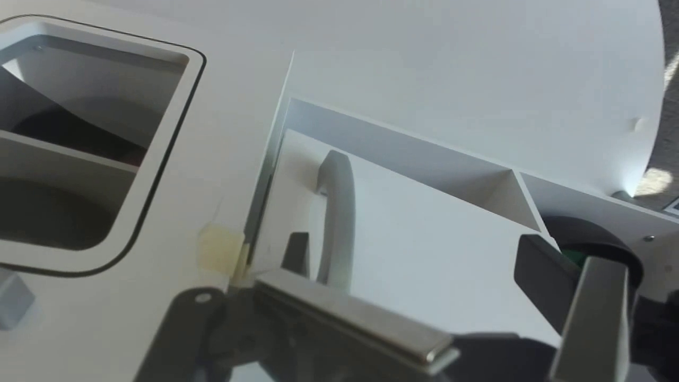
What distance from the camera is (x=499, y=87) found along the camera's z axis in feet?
1.363

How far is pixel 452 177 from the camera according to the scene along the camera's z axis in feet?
1.334

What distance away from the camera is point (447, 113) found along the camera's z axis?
436 mm

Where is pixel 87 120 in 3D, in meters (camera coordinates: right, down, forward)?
(-0.210, -0.060, 0.322)

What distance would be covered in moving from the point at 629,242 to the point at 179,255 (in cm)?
52.7

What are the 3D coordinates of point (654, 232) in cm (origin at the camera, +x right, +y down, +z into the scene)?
(37.2, 4.6, 46.2)

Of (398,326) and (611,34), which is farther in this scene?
(611,34)

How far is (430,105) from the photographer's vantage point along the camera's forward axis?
0.430 meters

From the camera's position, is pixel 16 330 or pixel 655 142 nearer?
pixel 16 330

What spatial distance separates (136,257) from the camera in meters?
0.151

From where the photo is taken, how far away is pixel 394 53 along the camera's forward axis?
0.395m

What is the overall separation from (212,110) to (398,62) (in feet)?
0.769

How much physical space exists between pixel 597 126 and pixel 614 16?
0.411 ft

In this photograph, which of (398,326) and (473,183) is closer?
(398,326)

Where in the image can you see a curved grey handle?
(339, 223)

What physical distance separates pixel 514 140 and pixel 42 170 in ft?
1.467

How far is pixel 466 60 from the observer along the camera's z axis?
397mm

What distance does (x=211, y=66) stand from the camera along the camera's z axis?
262 millimetres
